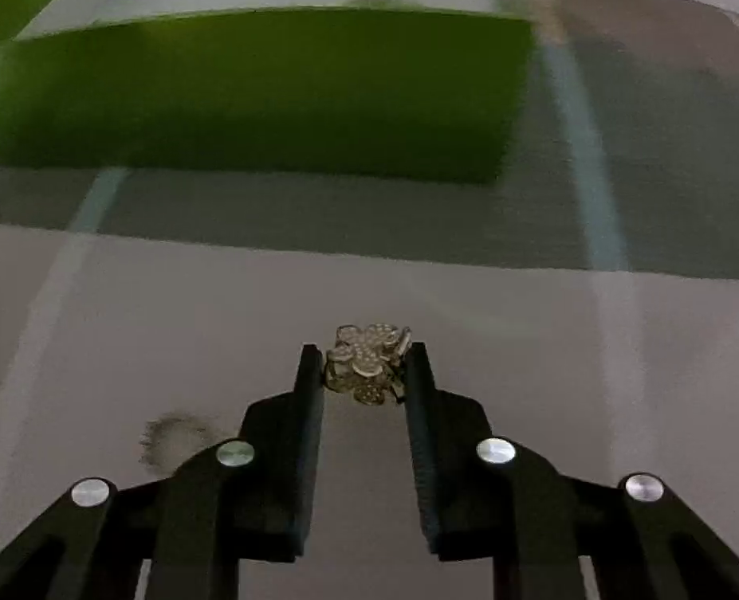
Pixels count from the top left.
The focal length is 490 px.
(1) Find the depth of the spot at pixel <296, 174>.
Solution: About 7.5 inches.
(2) Depth reading at the spot at pixel <310, 588>?
Solution: About 4.6 inches.
(3) Is the camera more than 13 inches away from the spot at pixel <123, 109>? Yes or no?
Solution: No.
(4) What is the depth value of the spot at pixel <414, 34>?
Solution: About 5.1 inches.
